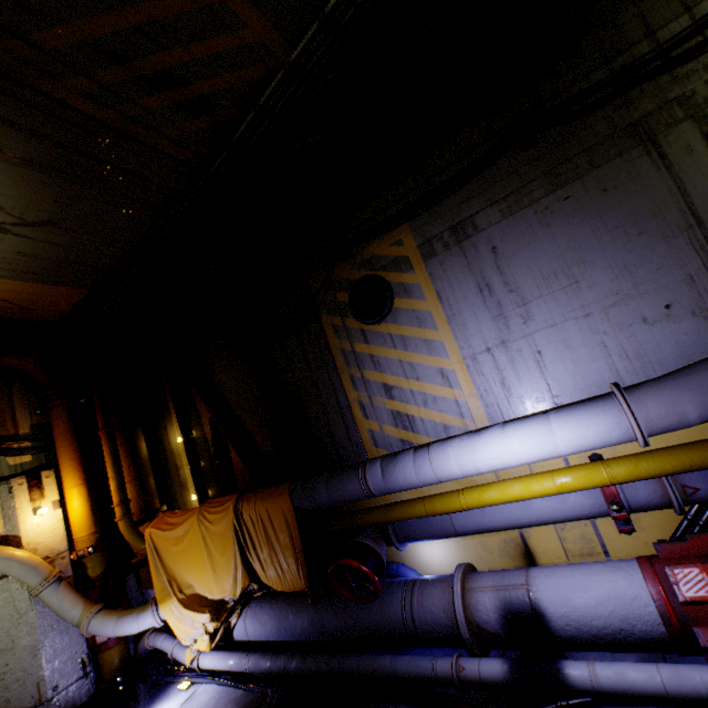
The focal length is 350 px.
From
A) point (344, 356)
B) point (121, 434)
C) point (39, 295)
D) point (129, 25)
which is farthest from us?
point (121, 434)

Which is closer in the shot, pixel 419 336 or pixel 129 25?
pixel 129 25

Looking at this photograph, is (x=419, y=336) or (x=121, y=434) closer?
(x=419, y=336)

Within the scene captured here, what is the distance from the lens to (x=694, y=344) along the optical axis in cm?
393

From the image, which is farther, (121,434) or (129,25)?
(121,434)

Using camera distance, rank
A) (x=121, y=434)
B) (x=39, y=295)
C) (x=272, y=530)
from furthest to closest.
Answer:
(x=121, y=434), (x=39, y=295), (x=272, y=530)

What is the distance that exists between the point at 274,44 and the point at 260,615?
7.77 meters

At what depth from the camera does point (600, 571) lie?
3572mm

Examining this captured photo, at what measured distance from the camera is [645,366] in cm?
414

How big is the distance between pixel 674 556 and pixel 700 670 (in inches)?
34.7

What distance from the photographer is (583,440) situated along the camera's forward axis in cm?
344

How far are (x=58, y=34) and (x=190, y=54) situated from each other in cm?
113

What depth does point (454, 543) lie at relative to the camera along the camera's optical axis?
17.4 ft

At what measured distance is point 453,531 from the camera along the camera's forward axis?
180 inches

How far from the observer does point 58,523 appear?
6707mm

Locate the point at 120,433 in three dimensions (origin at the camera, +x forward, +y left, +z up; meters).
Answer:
(7.75, 5.12, -1.73)

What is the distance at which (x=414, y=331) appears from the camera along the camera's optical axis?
5539mm

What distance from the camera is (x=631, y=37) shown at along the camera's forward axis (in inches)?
163

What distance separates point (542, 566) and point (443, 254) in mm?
4169

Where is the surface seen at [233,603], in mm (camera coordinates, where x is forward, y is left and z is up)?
(5895, 1999, -4154)

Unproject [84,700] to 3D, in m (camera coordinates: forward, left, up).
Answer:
(6.13, 4.66, -6.00)

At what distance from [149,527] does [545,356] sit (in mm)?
7531

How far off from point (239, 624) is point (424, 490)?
376 centimetres
